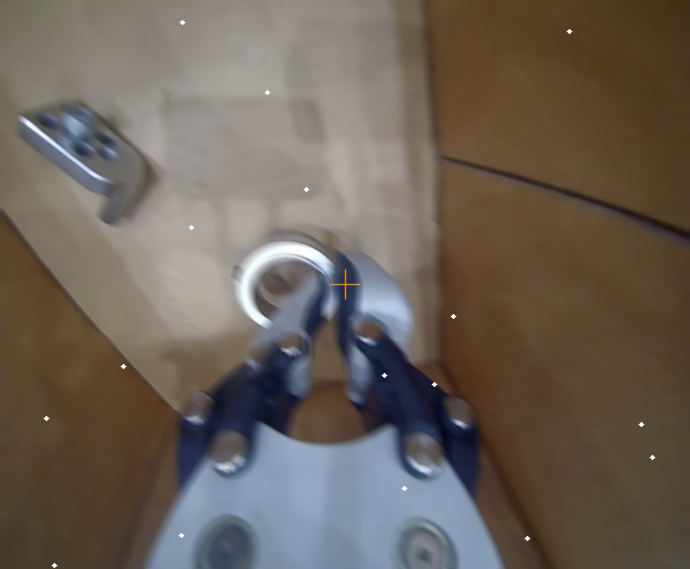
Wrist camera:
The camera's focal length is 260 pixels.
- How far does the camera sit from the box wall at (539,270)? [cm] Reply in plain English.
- In camera coordinates, the box wall at (539,270) has a depth of 7.6 centimetres.
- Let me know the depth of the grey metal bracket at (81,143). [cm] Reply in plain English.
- Measured from the camera, the grey metal bracket at (81,143) is 9.1 centimetres away.
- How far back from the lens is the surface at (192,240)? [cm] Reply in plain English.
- The distance from the camera to the surface at (192,240) is 13.4 centimetres.
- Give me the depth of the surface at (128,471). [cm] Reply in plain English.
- The surface at (128,471) has a depth from the camera of 15.2 centimetres.
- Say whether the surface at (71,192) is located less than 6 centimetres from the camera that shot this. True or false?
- False
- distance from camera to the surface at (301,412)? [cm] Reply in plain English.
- Judging by eye, the surface at (301,412) is 19.1 centimetres from the camera.
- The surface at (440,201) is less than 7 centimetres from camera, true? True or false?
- False
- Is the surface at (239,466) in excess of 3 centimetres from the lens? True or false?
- True
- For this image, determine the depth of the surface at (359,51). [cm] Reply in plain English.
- Looking through the camera, the surface at (359,51) is about 9.8 centimetres away.
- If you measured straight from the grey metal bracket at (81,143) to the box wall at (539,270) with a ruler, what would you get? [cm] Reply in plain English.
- The straight-line distance between the grey metal bracket at (81,143) and the box wall at (539,270) is 16.8 centimetres.
